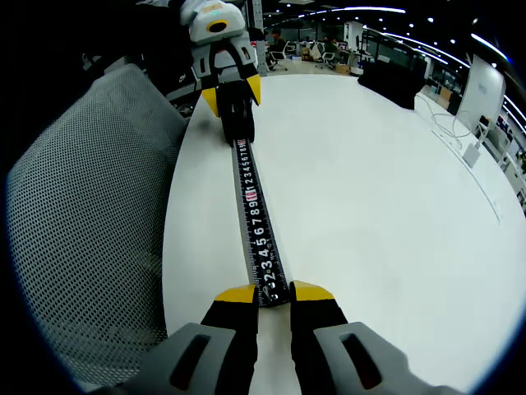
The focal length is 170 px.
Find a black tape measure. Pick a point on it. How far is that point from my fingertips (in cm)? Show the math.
Where the fingertips would meet: pixel (274, 282), depth ≈ 12.5 cm
Black tape measure: pixel (264, 262), depth ≈ 13.3 cm
Ahead = object depth - fingertip depth = 13.3 - 12.5 = 0.8 cm
Right of the fingertips ≈ -0.8 cm
Down from the fingertips ≈ -1.4 cm
Total distance = √(ahead² + right² + down²) = √(0.8² + (-0.8)² + (-1.4)²) = 1.8 cm
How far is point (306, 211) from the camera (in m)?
0.170
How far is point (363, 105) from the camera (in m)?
0.333
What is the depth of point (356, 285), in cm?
12.3
